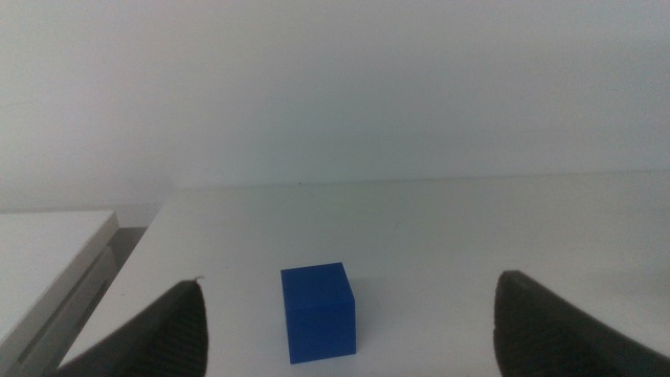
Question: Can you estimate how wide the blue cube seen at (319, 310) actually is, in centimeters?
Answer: 4.7 cm

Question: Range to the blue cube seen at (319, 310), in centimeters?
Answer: 32.7 cm

